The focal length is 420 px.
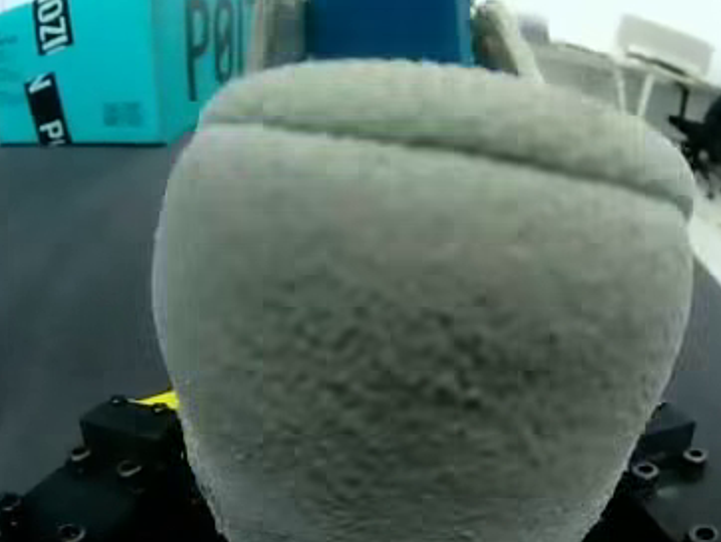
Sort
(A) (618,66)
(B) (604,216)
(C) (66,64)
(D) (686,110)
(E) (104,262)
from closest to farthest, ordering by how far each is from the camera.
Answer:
(B) (604,216)
(E) (104,262)
(C) (66,64)
(A) (618,66)
(D) (686,110)

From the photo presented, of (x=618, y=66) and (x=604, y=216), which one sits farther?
(x=618, y=66)

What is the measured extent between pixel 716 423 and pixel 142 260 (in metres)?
0.285

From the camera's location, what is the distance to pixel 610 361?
3.8cm

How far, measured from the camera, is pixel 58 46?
0.926 ft

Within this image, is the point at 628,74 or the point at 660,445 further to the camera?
the point at 628,74

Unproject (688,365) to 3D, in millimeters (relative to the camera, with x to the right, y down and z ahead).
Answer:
(151, 50, 150)

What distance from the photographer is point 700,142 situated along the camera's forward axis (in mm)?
2219

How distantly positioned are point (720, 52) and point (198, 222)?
4368 mm

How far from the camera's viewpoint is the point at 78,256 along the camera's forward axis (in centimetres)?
20.2

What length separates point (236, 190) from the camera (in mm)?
40

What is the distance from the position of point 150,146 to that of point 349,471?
0.376 metres

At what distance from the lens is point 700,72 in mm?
2482

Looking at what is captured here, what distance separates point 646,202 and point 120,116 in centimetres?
40.4

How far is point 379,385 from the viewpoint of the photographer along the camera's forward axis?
4.0 centimetres

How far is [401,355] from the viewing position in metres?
0.039

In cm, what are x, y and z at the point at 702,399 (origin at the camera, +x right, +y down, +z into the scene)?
(14.6, 6.2, 13.3)

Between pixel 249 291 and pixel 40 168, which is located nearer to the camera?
pixel 249 291

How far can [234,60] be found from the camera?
0.434m

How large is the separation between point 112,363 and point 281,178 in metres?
0.150

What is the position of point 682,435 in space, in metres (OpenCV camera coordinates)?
(0.066, 0.038, 0.065)

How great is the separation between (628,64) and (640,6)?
2.659ft

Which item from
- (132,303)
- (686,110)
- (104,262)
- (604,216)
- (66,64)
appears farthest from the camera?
(686,110)
